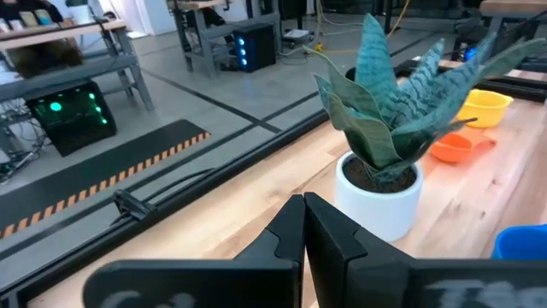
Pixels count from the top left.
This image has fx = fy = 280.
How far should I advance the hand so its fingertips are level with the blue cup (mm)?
129mm

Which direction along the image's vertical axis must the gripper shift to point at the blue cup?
down

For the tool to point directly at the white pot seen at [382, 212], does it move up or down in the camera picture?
down

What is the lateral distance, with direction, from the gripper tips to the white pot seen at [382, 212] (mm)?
104mm to the right

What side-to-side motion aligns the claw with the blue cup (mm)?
230mm to the right

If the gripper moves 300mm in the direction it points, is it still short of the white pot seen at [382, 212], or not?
no

